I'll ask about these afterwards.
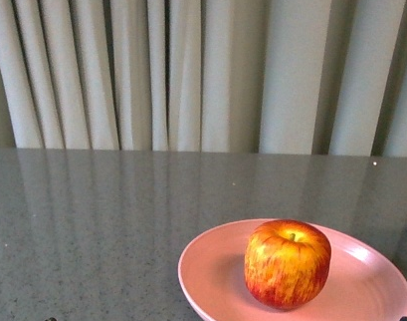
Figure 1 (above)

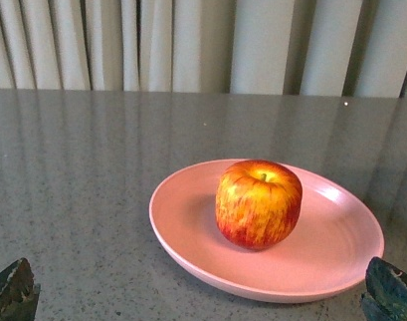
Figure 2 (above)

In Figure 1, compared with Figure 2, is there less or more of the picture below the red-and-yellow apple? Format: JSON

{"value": "less"}

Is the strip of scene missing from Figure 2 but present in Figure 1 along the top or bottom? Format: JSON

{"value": "top"}

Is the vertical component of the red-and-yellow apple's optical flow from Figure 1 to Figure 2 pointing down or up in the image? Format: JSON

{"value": "up"}

